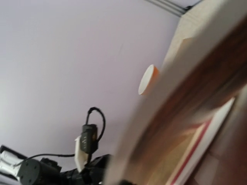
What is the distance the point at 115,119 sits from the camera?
829mm

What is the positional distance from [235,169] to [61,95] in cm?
69.3

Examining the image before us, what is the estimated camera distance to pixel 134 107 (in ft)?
2.731

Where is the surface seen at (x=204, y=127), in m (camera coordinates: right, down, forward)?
(0.149, 0.063, 0.332)

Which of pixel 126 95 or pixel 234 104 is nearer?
pixel 234 104

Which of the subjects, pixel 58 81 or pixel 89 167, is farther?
pixel 58 81

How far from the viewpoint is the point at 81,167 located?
14.13 inches

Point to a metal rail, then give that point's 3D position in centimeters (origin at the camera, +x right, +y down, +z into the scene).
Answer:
[166, 7], at (19.1, -36.6, 79.0)

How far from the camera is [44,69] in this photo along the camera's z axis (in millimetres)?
771

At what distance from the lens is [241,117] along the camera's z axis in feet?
0.869

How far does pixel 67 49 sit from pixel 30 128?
1.227 ft

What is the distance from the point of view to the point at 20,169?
34.4cm

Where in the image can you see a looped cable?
(97, 116)

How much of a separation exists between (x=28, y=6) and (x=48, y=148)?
0.614m

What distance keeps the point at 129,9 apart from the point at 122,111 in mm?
428

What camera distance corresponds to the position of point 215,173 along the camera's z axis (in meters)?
0.273

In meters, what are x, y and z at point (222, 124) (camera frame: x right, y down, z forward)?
(0.166, 0.052, 0.301)

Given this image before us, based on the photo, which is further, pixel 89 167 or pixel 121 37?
pixel 121 37

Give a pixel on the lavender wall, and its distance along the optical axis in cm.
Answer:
[70, 50], 77.5 cm

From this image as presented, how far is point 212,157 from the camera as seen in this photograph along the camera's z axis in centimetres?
29.4
